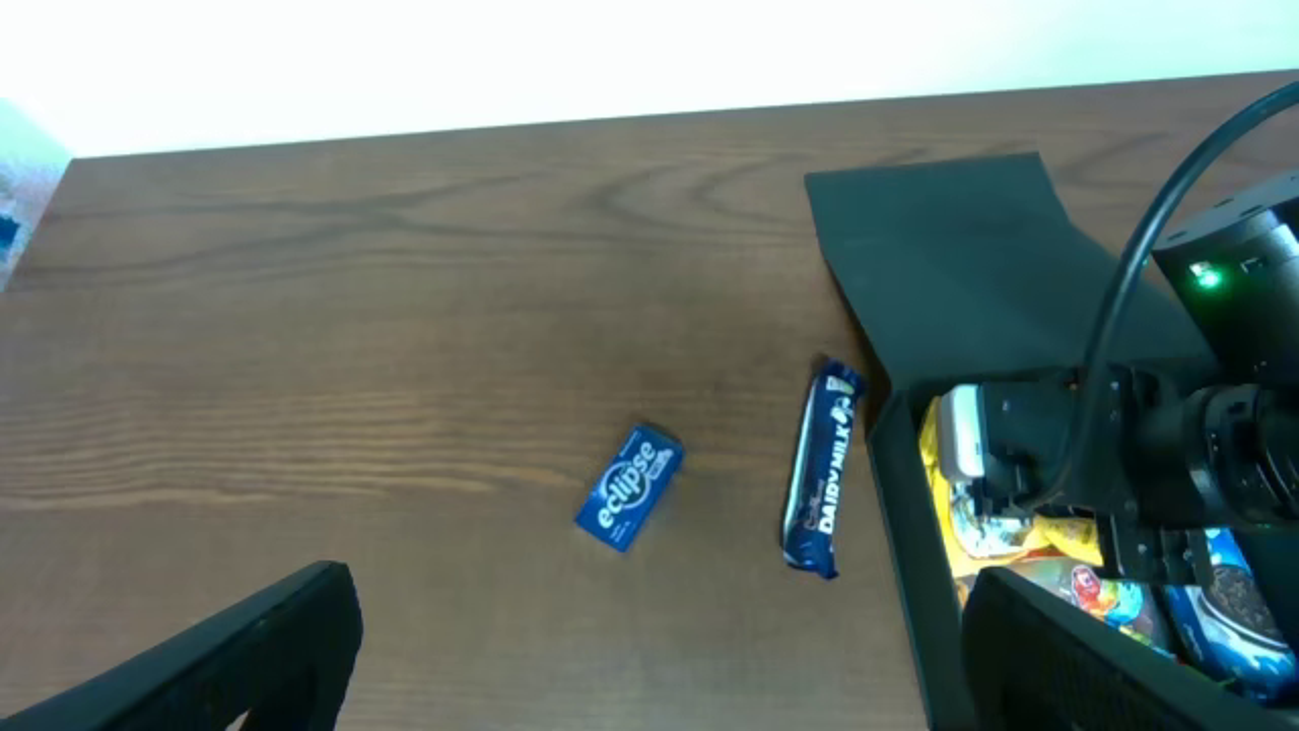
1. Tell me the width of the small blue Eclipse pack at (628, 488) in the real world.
0.038 m
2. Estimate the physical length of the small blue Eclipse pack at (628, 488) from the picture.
0.081 m
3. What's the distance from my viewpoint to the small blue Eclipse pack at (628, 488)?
0.427 m
